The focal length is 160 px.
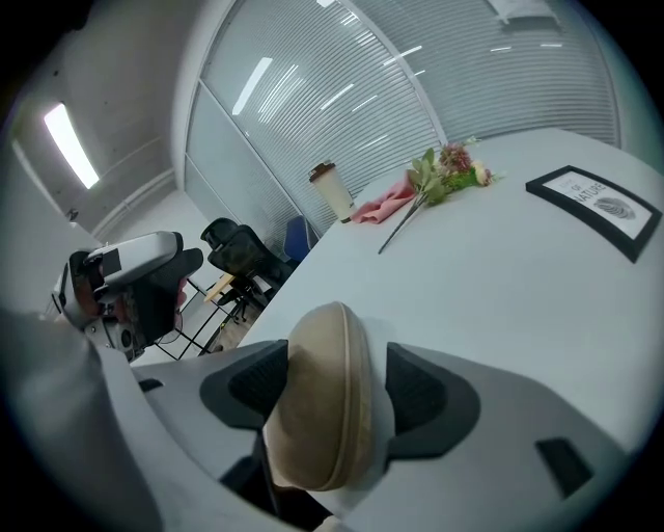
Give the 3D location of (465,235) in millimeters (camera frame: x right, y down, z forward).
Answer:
(174, -41, 175)

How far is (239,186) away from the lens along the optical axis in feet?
4.373

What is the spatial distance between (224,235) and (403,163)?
1178mm

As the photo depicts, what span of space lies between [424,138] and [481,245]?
2.351 ft

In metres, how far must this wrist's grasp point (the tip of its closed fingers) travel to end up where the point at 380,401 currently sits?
0.073

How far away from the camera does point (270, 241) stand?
1.802 metres

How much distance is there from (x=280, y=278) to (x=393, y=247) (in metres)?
1.126

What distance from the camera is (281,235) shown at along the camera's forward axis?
159.4 cm

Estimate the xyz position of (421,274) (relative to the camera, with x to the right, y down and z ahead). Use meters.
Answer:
(0.105, 0.011, 0.177)

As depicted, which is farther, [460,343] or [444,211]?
[444,211]

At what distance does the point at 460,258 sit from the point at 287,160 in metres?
1.146

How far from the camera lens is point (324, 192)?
1.435ft

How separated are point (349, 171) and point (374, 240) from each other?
2.353ft

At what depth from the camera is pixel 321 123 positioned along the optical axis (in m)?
0.676

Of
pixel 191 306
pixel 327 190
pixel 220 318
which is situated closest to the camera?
pixel 327 190

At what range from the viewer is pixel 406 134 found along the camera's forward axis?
0.566 metres

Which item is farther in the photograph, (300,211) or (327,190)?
(300,211)

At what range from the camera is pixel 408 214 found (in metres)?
0.267

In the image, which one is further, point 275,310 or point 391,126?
point 391,126

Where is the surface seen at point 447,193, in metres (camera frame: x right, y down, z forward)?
(0.232, -0.149, 0.269)

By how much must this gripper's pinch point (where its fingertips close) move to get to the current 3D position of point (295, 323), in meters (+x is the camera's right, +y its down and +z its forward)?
(-0.059, 0.042, 0.138)

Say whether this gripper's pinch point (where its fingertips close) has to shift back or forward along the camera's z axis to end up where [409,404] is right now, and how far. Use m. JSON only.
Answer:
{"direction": "back", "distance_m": 0.048}

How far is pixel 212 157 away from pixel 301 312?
193.3 centimetres

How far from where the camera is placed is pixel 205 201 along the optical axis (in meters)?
1.853

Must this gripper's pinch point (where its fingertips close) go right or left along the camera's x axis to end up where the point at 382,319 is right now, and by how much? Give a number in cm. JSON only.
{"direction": "right", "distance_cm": 5.8}

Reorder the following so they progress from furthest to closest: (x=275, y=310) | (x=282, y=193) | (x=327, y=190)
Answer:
1. (x=282, y=193)
2. (x=327, y=190)
3. (x=275, y=310)

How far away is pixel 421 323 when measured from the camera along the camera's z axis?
13.5 centimetres
